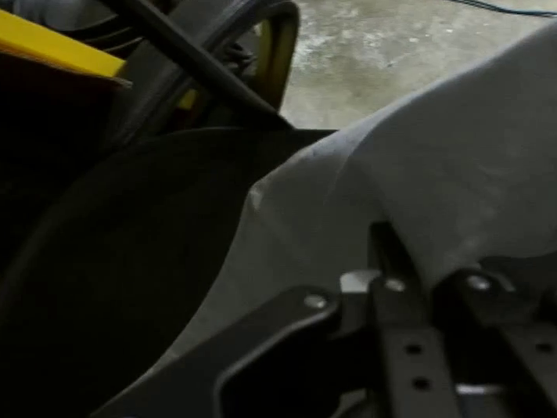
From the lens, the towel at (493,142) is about 0.127m away.
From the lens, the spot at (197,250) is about 0.378m away.
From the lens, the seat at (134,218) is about 0.401m away.
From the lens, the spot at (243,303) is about 0.203m away.
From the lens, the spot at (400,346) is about 0.098m away.
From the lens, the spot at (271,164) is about 0.401m away.
